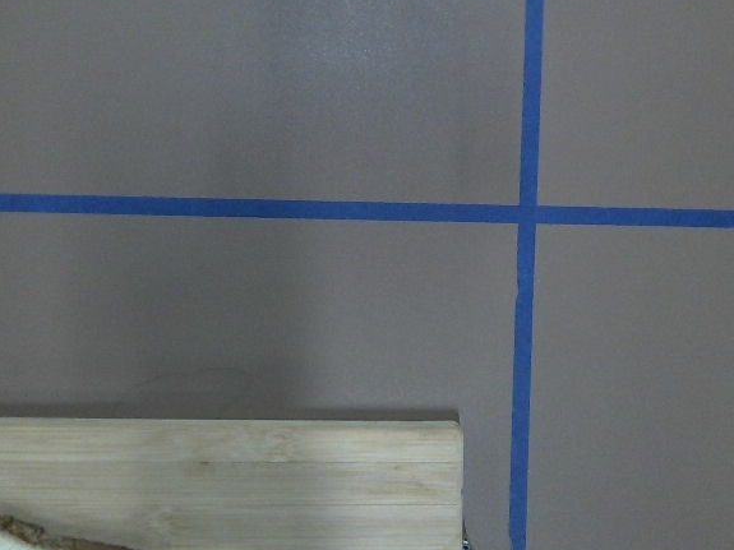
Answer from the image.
Give me the depth of the spot at (287, 9). I need it in cm. Roughly is fine.
33
How far back from the lens is the spot at (141, 59), in cm? Roughly is fine.
32
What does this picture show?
It shows a grey surface marked with crossing strips of blue tape, with part of a light wooden board at the lower left and a white item with a brown edge partly visible on it.
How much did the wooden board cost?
Can't tell from the photo.
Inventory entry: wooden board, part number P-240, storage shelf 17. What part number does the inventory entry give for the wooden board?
The part number given is P-240.
Looking at this photo, what's the depth of the tape crossing at (522, 215), in cm? Roughly is fine.
33
Work out how far the spot at (268, 499) is from the camera's viewpoint. I need it in cm. Roughly is fine.
32
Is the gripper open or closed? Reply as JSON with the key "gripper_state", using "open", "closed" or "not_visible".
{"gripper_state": "not_visible"}
